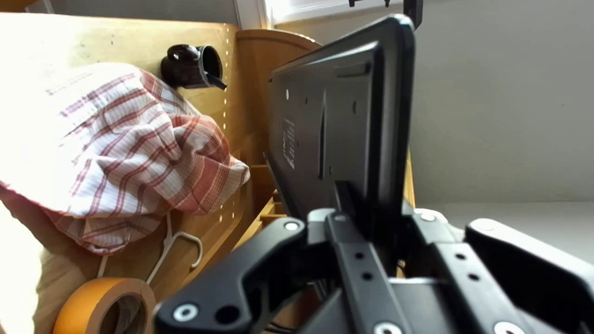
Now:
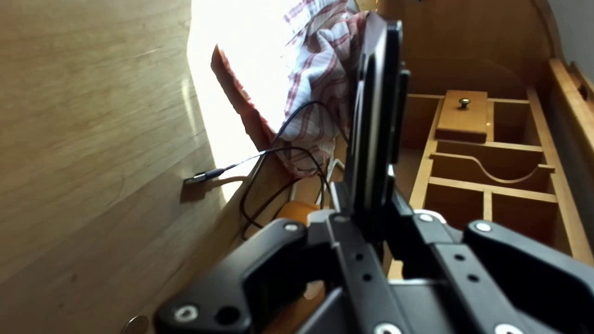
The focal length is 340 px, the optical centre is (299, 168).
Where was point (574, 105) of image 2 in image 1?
hidden
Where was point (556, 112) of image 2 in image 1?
hidden
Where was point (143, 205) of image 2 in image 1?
out of view
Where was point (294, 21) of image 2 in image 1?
[74, 115]
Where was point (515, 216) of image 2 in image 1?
hidden
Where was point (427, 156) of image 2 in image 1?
[258, 218]
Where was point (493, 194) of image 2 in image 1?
hidden
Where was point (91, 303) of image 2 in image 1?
out of view
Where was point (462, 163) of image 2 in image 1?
hidden
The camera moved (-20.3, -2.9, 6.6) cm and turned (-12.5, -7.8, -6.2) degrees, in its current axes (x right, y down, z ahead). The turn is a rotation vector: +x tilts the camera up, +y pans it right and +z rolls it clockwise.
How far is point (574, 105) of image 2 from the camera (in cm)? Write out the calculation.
Same point in image 1: hidden, so can't triangulate
Estimated depth ~ 54.1 cm
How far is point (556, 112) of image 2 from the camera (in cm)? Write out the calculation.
Same point in image 1: hidden, so can't triangulate
Estimated depth ~ 63.2 cm
